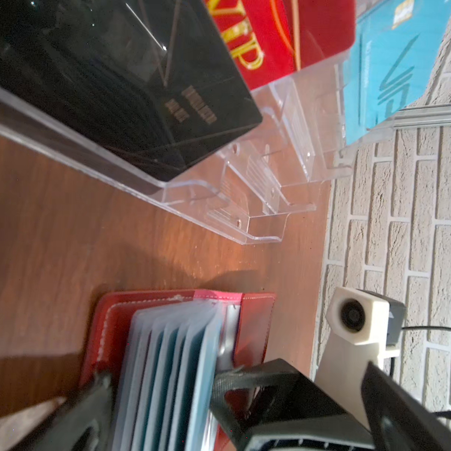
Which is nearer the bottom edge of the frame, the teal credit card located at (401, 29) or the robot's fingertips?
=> the robot's fingertips
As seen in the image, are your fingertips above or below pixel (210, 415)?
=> above
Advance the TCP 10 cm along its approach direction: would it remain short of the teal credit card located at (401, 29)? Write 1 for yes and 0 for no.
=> 0
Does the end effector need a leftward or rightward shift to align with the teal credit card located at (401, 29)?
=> right
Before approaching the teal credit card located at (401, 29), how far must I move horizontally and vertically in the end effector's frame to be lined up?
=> 7.6 cm right, 11.4 cm up
